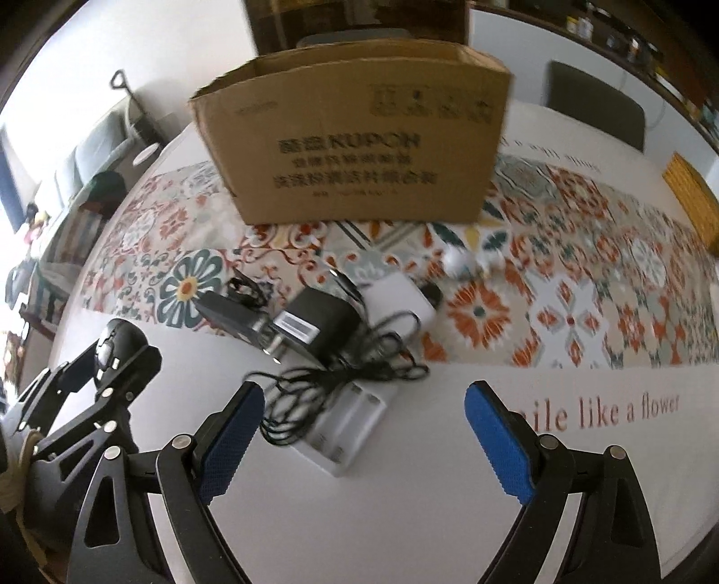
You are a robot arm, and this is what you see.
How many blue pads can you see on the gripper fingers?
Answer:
There are two blue pads.
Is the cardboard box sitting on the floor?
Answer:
No, it's on the table.
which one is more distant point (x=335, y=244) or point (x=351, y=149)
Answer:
Point (x=335, y=244), by depth.
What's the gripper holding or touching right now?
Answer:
Nothing, it's empty.
